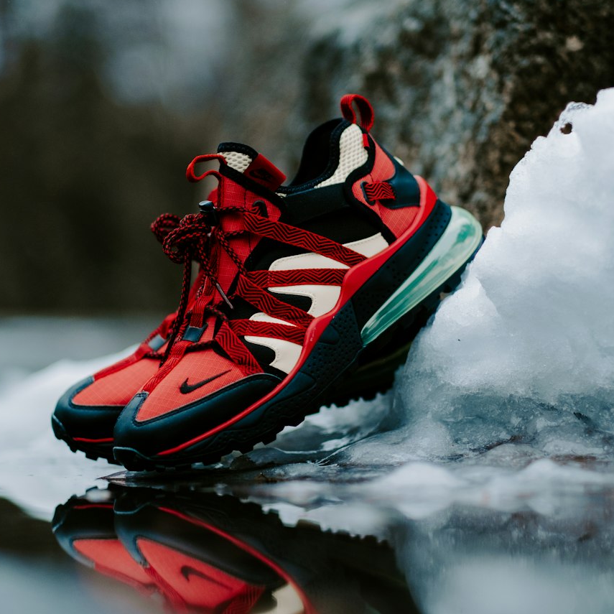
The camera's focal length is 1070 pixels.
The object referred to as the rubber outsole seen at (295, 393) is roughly 10.4 in long.
